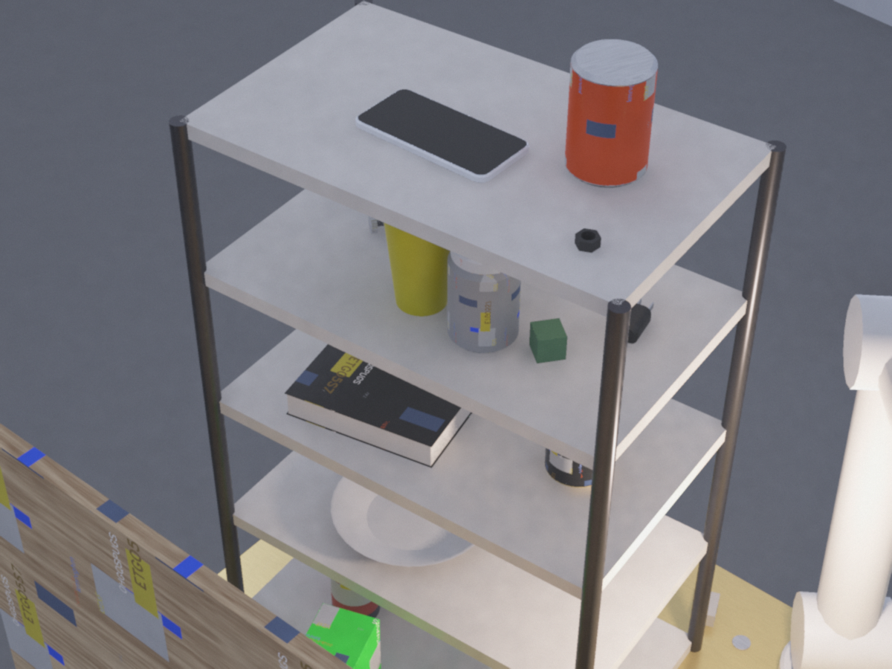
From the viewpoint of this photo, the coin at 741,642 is one hundred ninety-one centimetres away.
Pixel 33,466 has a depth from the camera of one hundred forty-five centimetres.
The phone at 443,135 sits one hundred forty-four centimetres from the camera.
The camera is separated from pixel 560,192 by one hundred thirty-nine centimetres.
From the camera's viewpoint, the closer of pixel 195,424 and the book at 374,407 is the book at 374,407.
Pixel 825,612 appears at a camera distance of one hundred seventy-six centimetres.
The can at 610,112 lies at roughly one hundred thirty-four centimetres from the camera.
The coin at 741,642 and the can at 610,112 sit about eighty-two centimetres from each other.
